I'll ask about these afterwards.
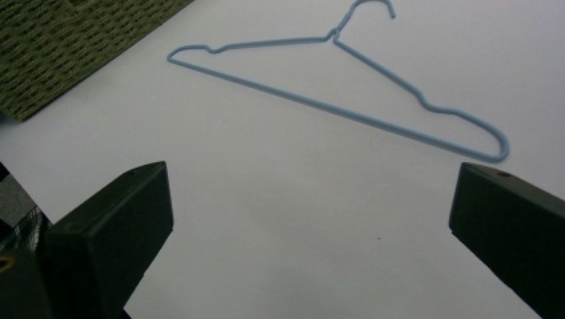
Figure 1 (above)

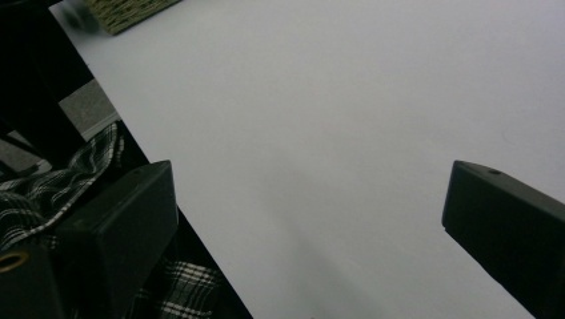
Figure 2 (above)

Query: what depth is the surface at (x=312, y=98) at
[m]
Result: ~0.258 meters
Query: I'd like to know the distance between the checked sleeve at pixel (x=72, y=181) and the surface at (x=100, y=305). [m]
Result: ~0.310 meters
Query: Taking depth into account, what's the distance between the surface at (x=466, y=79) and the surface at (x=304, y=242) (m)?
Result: ~0.191 meters
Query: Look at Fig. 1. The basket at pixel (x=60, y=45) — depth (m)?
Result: ~0.371 meters
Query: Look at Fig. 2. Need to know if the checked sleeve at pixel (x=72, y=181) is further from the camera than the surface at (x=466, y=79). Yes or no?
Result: yes
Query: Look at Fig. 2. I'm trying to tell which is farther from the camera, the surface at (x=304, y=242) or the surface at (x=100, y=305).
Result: the surface at (x=304, y=242)
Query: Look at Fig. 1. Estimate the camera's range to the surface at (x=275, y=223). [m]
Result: ~0.225 meters
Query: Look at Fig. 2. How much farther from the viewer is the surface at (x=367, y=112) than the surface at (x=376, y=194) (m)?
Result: ~0.039 meters
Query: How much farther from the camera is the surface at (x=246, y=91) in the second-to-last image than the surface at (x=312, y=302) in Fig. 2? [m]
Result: 0.151 meters
